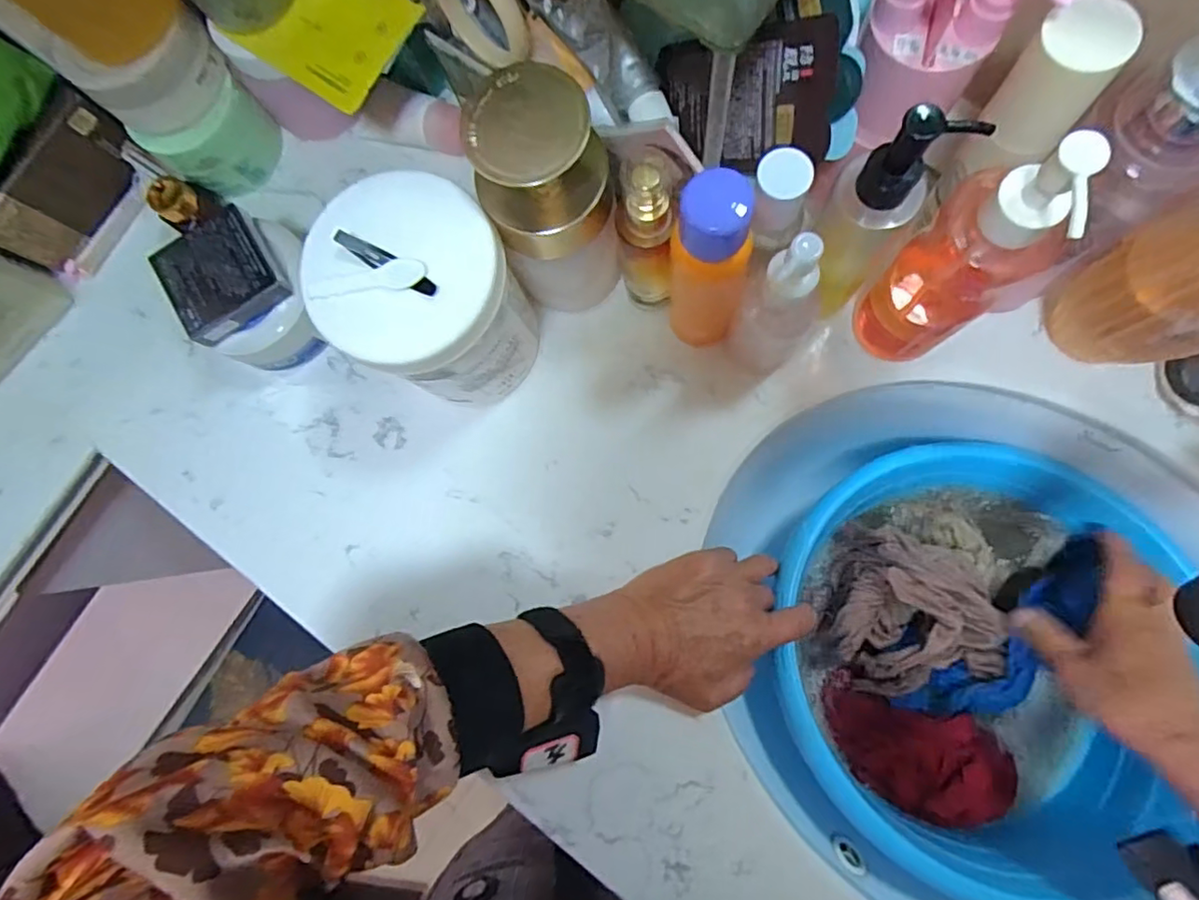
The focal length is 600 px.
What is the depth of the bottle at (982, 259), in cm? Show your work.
Edges: (853, 331), (1110, 152)
Real size ≈ 17.2 cm
Apparent size = √((1110 − 853)² + (331 − 152)²) = 313 px
Depth = focal length × real size ÷ apparent size = 600 × 17.2 ÷ 313 = 33.0 cm
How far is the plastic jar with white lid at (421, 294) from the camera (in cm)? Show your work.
Edges: (305, 307), (534, 307)
Real size ≈ 14.6 cm
Apparent size = 534 − 305 = 229 px
Depth = focal length × real size ÷ apparent size = 600 × 14.6 ÷ 229 = 38.3 cm
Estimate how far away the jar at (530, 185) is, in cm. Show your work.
Edges: (516, 62), (578, 311)
Real size ≈ 16.0 cm
Apparent size = √((578 − 516)² + (311 − 62)²) = 257 px
Depth = focal length × real size ÷ apparent size = 600 × 16.0 ÷ 257 = 37.4 cm
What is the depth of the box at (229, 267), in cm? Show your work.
Edges: (192, 227), (248, 326)
Real size ≈ 7.8 cm
Apparent size = √((248 − 192)² + (326 − 227)²) = 114 px
Depth = focal length × real size ÷ apparent size = 600 × 7.8 ÷ 114 = 41.1 cm
